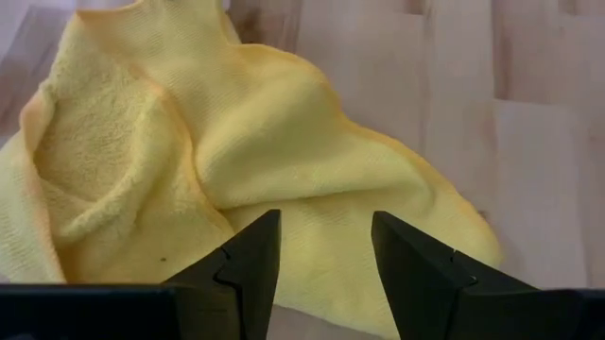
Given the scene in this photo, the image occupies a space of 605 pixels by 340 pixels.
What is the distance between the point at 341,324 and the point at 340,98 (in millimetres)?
121

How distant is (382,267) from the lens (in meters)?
0.095

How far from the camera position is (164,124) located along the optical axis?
161 mm

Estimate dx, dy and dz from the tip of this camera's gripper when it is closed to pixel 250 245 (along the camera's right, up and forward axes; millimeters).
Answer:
(-24, 1, -33)

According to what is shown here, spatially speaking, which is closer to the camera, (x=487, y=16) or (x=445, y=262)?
(x=445, y=262)

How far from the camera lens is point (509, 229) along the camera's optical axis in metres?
0.160

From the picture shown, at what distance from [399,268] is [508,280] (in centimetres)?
2.7

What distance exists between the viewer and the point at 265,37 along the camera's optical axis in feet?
0.633

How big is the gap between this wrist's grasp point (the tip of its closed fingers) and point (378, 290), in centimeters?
5.8

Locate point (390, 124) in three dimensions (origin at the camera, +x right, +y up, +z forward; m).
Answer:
(0.049, 0.028, 0.176)

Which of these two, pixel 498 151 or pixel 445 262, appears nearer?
pixel 445 262

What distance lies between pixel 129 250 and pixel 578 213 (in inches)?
9.35

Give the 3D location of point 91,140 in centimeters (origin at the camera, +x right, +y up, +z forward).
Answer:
(-11.5, 1.8, 16.3)

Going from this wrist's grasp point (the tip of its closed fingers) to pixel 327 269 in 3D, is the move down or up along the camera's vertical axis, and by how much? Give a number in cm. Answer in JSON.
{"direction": "down", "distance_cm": 2.8}

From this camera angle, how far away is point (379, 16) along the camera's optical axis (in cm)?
20.0

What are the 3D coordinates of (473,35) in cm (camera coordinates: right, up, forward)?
(10.9, 8.9, 19.7)

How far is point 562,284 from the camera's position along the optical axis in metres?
0.153

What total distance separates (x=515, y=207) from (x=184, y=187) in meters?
0.175

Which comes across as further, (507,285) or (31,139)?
(31,139)

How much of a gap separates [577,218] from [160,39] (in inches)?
9.98

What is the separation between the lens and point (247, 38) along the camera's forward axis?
0.193m

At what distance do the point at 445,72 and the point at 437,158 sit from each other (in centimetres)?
5.8

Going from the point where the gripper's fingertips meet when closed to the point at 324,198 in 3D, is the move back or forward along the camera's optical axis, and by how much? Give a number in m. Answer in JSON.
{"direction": "forward", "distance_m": 0.052}

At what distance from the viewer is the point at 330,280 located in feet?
0.479

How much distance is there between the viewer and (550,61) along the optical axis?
0.632 feet
